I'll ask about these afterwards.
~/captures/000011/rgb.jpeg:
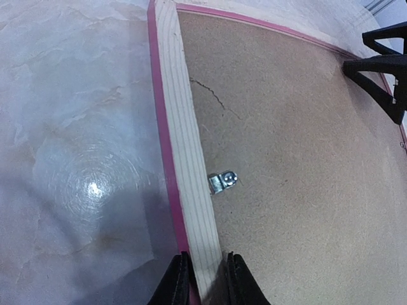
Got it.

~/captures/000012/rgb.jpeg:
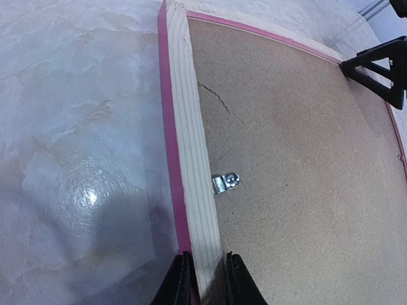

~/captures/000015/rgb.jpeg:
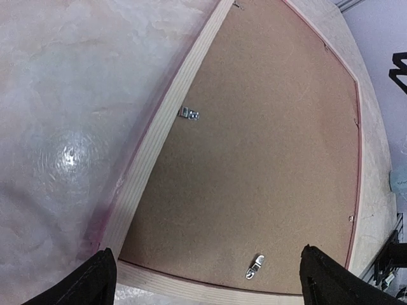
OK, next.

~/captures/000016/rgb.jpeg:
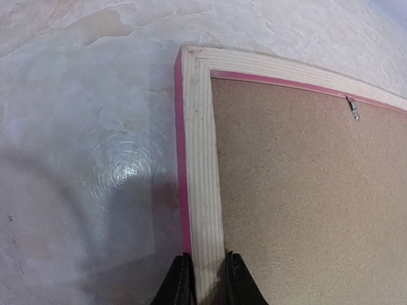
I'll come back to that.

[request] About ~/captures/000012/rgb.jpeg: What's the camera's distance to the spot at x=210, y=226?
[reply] 9.6 centimetres.
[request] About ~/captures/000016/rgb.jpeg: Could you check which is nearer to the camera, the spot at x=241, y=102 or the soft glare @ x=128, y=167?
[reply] The soft glare @ x=128, y=167.
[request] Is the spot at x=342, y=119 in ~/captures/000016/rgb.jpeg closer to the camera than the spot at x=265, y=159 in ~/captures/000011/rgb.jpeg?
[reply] No.
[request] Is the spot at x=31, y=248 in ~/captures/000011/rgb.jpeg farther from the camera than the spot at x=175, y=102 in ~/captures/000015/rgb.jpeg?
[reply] No.
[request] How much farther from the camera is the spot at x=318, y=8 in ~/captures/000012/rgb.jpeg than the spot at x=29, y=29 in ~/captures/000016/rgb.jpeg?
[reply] 18.0 centimetres.
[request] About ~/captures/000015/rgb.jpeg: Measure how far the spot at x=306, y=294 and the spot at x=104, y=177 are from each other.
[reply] 14.1 centimetres.
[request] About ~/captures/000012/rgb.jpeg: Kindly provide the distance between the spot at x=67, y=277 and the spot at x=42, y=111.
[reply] 8.3 centimetres.
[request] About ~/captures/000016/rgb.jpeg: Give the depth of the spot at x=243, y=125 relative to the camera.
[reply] 12.4 centimetres.
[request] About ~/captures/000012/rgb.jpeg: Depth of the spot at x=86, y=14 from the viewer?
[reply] 11.9 centimetres.
